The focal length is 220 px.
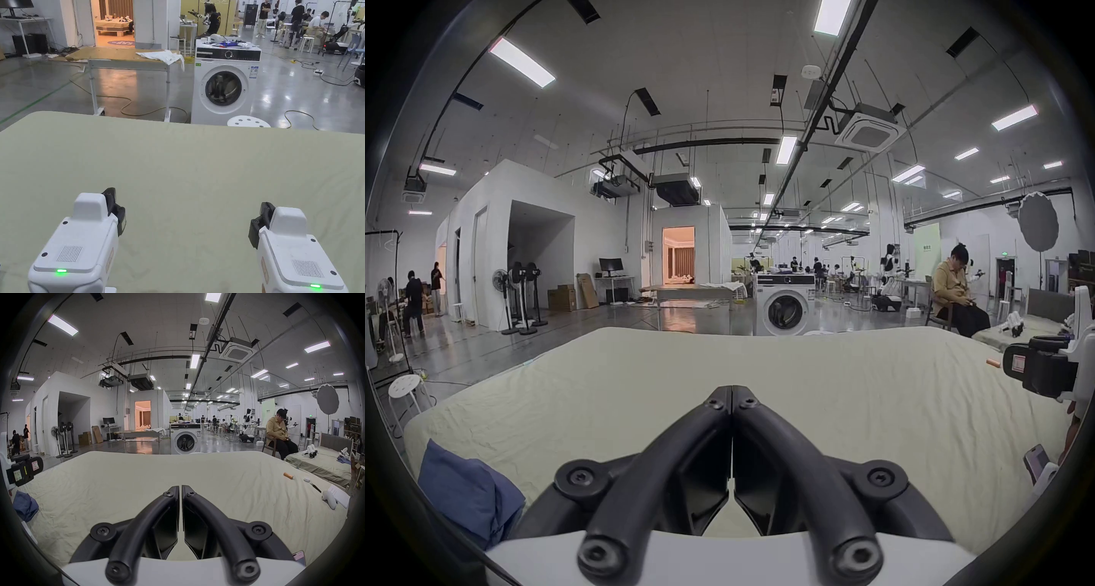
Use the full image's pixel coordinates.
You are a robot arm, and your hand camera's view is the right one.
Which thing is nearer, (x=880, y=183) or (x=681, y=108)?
(x=681, y=108)

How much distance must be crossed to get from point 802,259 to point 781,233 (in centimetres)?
125.1

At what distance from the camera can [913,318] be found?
327.7cm

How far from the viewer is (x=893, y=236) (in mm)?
5614

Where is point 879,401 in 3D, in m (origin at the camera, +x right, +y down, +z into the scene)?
(0.366, 0.263, 0.405)

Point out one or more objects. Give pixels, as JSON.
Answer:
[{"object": "crumpled blue garment", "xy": [468, 491]}]

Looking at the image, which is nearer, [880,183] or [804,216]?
[880,183]

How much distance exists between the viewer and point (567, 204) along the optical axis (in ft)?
12.645

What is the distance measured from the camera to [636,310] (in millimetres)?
4740

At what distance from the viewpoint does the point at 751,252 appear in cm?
799.2

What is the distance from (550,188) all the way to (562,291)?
235.9 centimetres

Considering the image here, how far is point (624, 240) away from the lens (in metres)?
6.076

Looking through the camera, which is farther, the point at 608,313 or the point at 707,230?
the point at 707,230

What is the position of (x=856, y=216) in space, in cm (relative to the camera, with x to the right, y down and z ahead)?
(529.1, -321.4, 775.5)

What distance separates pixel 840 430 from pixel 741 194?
9.560m

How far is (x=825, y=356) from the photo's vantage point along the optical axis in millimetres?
714

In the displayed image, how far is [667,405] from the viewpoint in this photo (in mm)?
440

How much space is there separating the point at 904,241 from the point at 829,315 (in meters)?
4.594
